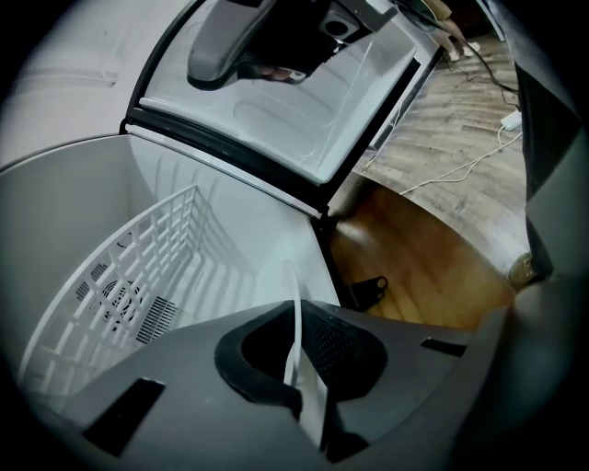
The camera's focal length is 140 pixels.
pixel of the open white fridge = (234, 207)
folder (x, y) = Folder not found.
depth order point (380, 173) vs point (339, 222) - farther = Point (380, 173).
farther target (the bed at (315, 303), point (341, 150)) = Bed not visible.
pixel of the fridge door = (275, 120)
